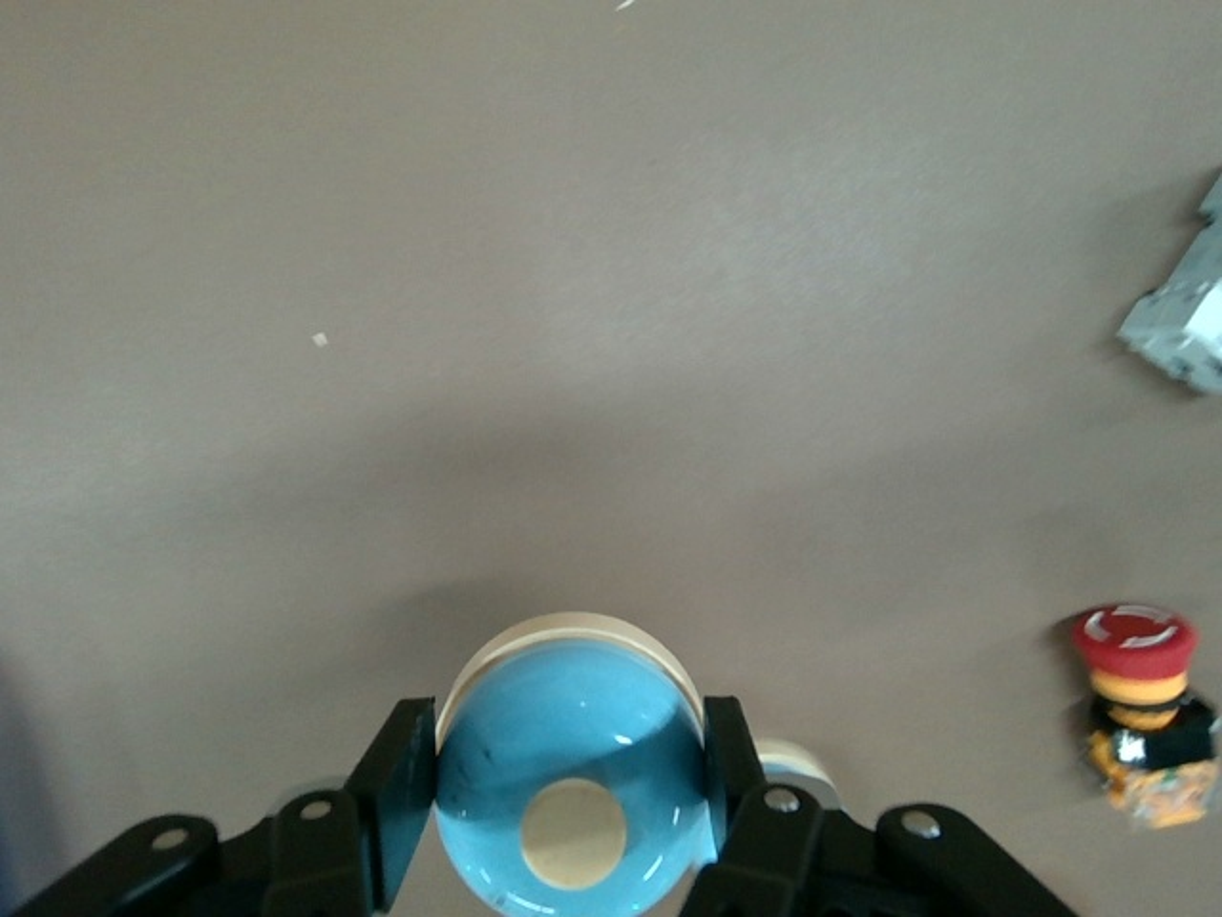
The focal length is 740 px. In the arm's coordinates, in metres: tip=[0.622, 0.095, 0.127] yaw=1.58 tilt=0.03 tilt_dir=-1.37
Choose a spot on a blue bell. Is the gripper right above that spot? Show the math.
Blue bell: at (568, 768)
Going straight down, the gripper lands at: (566, 730)
Error right in the image ≈ 0.003 m
Error up in the image ≈ 0.008 m (measured parallel to the ground, though from here the point appears below the landing spot)
Image right, in the arm's axes = (cos(yaw), sin(yaw)) = (cos(1.58), sin(1.58)) = (-0.009, 1.000)
Image up, in the arm's axes = (-sin(yaw), cos(yaw)) = (-1.000, -0.009)
Move = error right * image right + error up * image up = 0.003 * (-0.009, 1.000) + 0.008 * (-1.000, -0.009) = (-0.008, 0.003) m
Target = tip + move = (0.622, 0.095) + (-0.008, 0.003) = (0.614, 0.098) m
Length of the move = sqrt((-0.008)^2 + 0.003^2) = 0.009 m
Lined up (within 0.02 m)? 0.009 < 0.02, so yes
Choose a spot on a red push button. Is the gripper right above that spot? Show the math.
Red push button: at (1142, 709)
Going straight down, the gripper lands at: (566, 730)
Error right in the image ≈ 0.203 m
Error up in the image ≈ -0.048 m (measured parallel to the ground, though from here the point appears above the landing spot)
Image right, in the arm's axes = (cos(yaw), sin(yaw)) = (cos(1.58), sin(1.58)) = (-0.009, 1.000)
Image up, in the arm's axes = (-sin(yaw), cos(yaw)) = (-1.000, -0.009)
Move = error right * image right + error up * image up = 0.203 * (-0.009, 1.000) + (-0.048) * (-1.000, -0.009) = (0.046, 0.203) m
Target = tip + move = (0.622, 0.095) + (0.046, 0.203) = (0.668, 0.298) m
Length of the move = sqrt(0.046^2 + 0.203^2) = 0.208 m
Lined up (within 0.02 m)? 0.208 >= 0.02, so no
